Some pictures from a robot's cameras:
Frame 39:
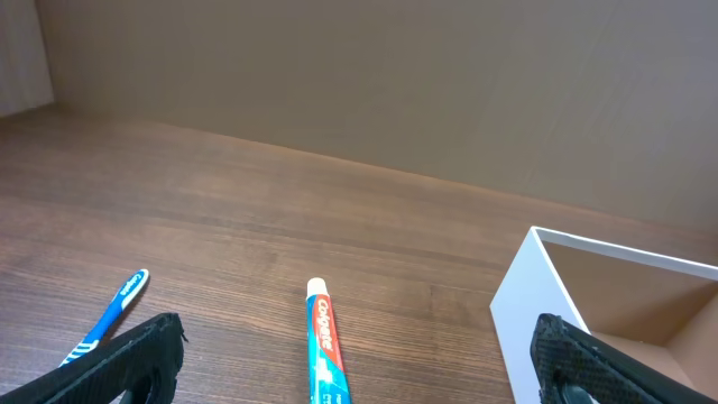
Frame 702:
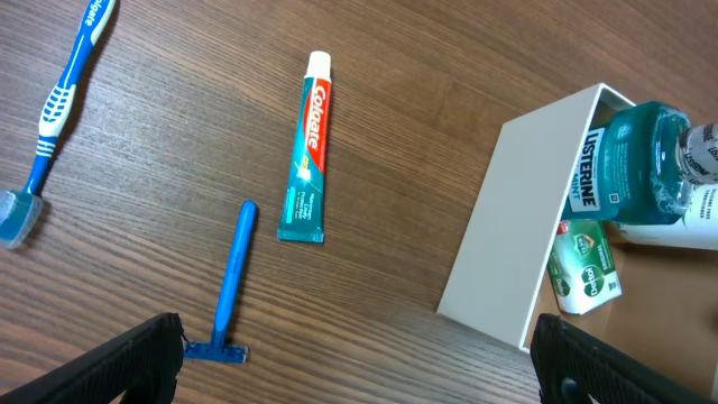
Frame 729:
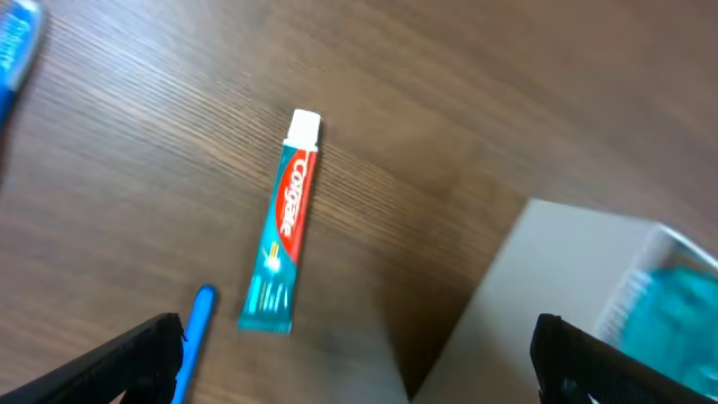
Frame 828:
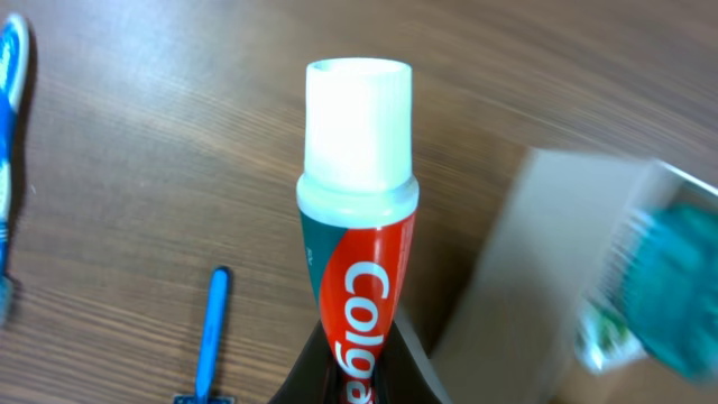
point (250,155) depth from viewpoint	240 millimetres
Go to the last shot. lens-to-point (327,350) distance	73 millimetres
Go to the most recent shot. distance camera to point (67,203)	228 millimetres
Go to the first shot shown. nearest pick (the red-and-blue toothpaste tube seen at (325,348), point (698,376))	the red-and-blue toothpaste tube seen at (325,348)
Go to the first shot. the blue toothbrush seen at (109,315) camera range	270 millimetres
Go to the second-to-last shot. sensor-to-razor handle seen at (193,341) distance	224 millimetres
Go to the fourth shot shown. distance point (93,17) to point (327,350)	245 millimetres
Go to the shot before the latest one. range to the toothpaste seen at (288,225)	220 millimetres
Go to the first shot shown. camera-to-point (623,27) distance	490 millimetres
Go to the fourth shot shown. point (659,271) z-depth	166 millimetres
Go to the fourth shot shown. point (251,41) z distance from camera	226 millimetres
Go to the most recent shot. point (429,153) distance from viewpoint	258 millimetres
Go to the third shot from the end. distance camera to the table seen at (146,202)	251 millimetres
